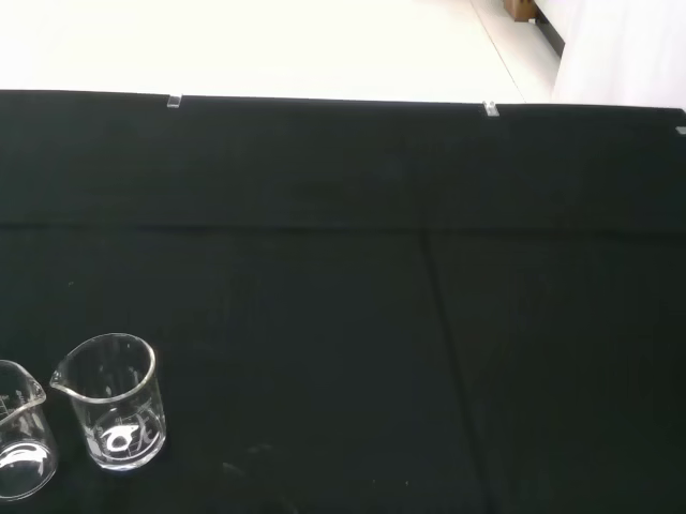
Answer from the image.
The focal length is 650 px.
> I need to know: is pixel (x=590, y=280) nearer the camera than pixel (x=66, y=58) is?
yes
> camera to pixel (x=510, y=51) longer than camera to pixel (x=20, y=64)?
yes
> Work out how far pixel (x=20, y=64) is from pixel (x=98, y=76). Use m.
about 0.31 m
